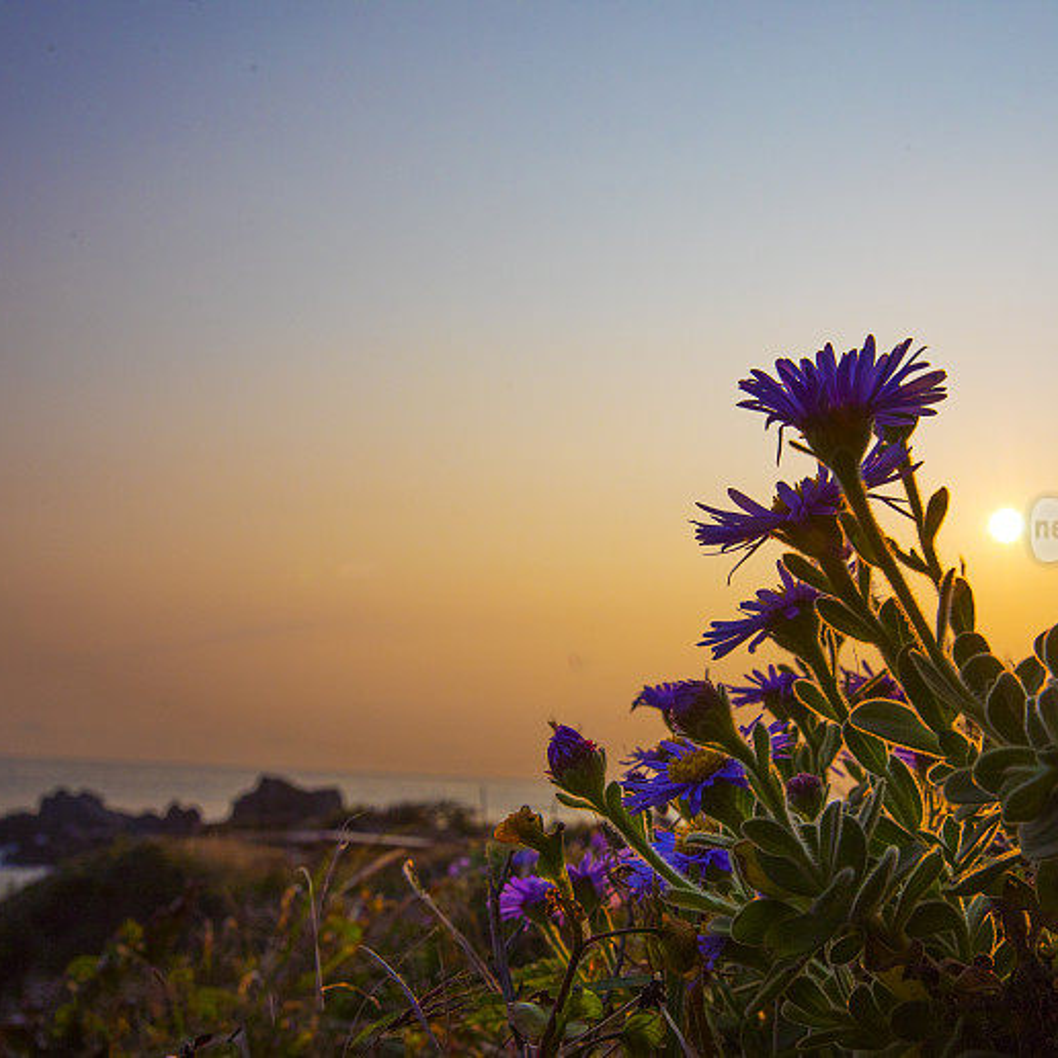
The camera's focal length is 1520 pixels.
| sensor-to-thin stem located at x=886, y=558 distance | 282 mm |
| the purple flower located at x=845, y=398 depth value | 300 mm |
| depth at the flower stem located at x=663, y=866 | 301 mm |
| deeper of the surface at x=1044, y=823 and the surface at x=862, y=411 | the surface at x=862, y=411 |
